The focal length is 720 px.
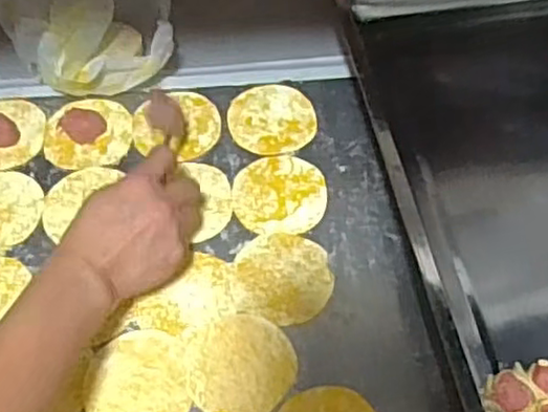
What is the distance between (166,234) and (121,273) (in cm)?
4.3

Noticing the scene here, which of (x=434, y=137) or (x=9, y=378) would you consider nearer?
(x=9, y=378)

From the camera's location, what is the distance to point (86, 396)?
0.534 m

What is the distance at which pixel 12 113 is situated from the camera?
27.13 inches

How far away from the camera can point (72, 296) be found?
45.7 centimetres

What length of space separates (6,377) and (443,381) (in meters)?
0.308

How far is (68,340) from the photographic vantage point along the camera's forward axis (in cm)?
43.9

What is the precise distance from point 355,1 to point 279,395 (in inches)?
16.41

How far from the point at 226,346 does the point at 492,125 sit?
1.089 ft

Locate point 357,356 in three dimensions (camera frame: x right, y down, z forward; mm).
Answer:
(64, 115, 550)

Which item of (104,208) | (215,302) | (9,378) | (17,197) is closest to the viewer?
(9,378)

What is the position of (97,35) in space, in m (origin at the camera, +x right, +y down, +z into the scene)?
(-0.166, -0.161, 0.673)

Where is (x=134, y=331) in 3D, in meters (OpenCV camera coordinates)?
(-0.109, 0.099, 0.564)

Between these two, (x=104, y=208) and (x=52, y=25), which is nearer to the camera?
(x=104, y=208)

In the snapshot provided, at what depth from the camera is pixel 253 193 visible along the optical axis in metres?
0.637

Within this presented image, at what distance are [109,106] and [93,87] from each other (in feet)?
0.080

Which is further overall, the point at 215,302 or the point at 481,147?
the point at 481,147

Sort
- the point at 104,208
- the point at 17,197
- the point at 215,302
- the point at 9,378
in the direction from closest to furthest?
the point at 9,378 < the point at 104,208 < the point at 215,302 < the point at 17,197

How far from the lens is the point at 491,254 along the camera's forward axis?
60.2 cm

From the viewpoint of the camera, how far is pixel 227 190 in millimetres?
639

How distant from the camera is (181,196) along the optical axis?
53.7cm

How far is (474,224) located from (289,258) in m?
0.163

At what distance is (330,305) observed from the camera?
575 millimetres
